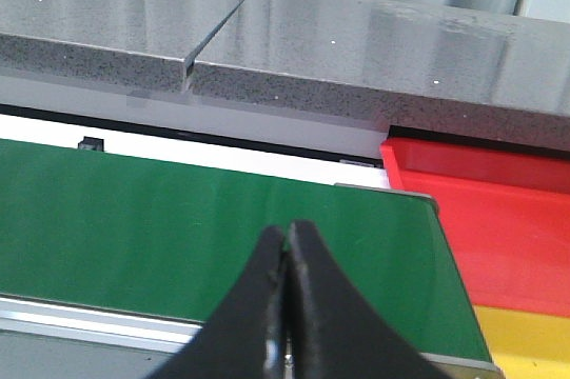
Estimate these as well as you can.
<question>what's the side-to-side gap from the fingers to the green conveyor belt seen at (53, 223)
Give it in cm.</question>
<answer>Roughly 14.0 cm left.</answer>
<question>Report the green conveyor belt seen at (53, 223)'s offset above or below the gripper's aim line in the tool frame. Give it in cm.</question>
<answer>The gripper should go 9.3 cm down.</answer>
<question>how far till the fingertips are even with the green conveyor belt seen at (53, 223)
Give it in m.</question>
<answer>0.168 m more.</answer>
